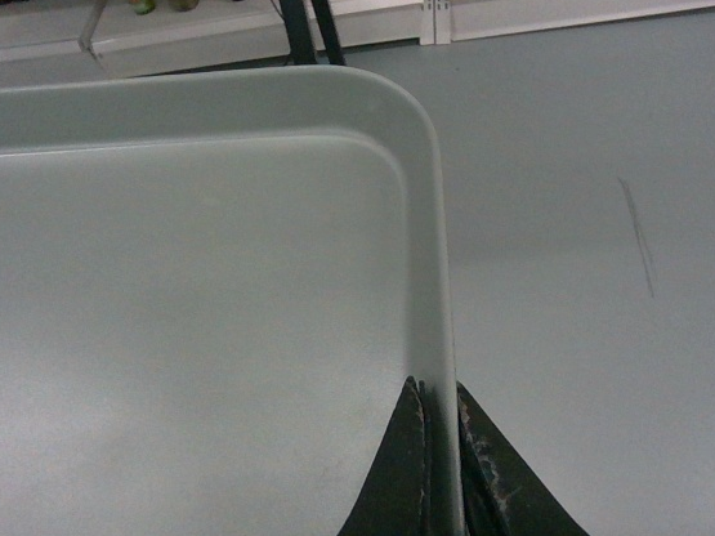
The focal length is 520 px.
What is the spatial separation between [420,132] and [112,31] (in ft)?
5.16

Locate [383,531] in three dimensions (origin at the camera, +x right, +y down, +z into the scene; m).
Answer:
(0.003, 0.032, 0.062)

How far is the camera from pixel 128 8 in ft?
4.80

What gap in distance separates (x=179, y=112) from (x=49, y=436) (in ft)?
0.28

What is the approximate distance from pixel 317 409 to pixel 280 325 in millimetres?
22

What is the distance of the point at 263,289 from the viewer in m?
0.12

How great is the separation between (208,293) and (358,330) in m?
0.04

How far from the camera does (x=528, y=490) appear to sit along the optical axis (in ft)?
0.23

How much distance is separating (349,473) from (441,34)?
1478 mm

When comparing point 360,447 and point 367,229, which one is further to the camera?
point 367,229

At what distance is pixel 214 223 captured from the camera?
0.439 feet

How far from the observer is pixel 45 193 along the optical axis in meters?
0.14

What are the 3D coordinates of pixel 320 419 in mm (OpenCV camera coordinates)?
(-7, 30, 102)

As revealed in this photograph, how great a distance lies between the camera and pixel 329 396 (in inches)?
4.11

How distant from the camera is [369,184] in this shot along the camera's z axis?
0.13 m

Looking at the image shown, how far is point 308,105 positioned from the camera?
136mm

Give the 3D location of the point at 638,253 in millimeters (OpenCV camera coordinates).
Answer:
(548, -29, 979)

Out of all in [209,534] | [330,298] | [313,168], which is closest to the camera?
[209,534]

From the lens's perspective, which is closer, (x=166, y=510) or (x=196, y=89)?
(x=166, y=510)

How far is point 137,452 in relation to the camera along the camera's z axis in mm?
103

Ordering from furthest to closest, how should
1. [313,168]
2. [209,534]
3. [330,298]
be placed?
[313,168], [330,298], [209,534]

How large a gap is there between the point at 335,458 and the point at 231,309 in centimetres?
4.2

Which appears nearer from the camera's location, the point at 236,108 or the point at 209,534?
the point at 209,534
